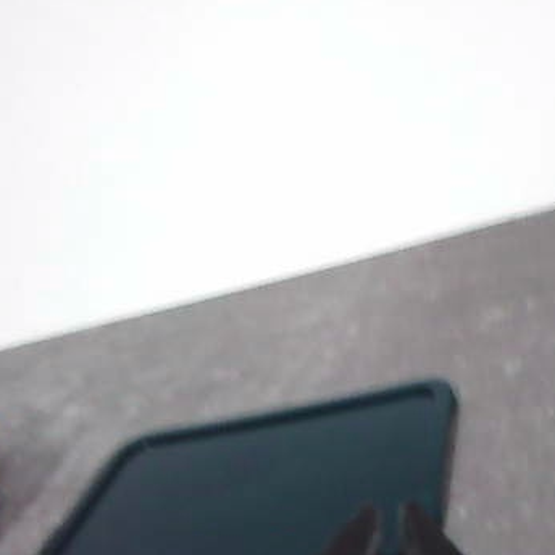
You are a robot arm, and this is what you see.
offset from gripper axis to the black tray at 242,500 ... Left 0.088 m, down 0.174 m
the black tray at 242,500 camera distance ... 0.446 m
